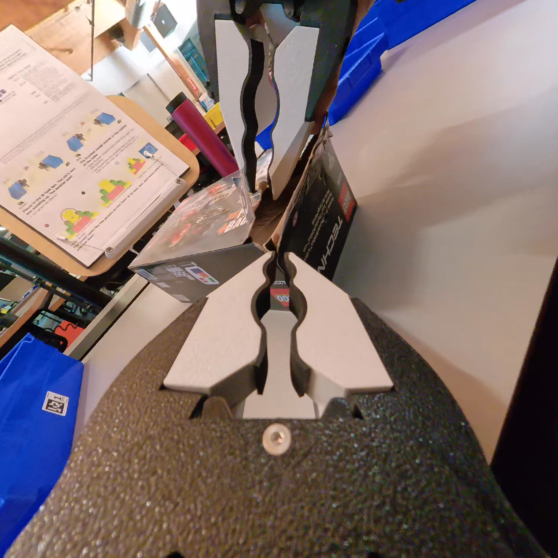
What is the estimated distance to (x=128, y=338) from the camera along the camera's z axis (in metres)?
0.41

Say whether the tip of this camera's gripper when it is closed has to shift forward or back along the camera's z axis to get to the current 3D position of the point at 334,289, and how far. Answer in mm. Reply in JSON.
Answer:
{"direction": "back", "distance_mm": 51}

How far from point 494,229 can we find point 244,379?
189mm

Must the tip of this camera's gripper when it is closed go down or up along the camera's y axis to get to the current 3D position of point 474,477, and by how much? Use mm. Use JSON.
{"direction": "down", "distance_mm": 55}

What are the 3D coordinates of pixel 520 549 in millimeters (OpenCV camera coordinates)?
(41, 46, 40)

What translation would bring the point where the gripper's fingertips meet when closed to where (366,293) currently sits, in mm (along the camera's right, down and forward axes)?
(69, 26, 32)

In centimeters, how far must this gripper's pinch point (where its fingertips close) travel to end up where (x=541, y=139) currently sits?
22.1

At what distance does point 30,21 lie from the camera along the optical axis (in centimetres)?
341.8

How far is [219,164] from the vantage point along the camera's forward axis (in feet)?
2.07

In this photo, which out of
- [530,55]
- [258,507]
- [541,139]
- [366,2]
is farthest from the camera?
[530,55]

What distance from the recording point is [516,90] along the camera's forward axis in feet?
0.73

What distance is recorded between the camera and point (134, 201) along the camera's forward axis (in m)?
0.47

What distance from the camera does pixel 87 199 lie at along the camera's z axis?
45.0 cm

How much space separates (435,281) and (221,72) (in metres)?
0.20

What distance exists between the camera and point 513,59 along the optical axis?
0.841 ft

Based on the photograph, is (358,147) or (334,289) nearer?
(334,289)

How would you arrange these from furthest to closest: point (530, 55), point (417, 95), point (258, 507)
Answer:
point (417, 95), point (530, 55), point (258, 507)

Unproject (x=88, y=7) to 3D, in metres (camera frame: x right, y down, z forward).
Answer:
(-3.424, -4.879, 4.201)

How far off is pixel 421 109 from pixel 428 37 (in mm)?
306

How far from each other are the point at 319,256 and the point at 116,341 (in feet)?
1.41

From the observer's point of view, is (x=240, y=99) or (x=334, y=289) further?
(x=240, y=99)

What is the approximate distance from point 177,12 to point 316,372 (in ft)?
25.46

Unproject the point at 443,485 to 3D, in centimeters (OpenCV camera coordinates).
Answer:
(3.1, 3.9, 4.4)

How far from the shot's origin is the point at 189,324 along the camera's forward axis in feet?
0.28

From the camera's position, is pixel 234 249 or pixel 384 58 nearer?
pixel 234 249

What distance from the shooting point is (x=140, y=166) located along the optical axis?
481mm

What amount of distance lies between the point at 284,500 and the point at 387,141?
37.0cm
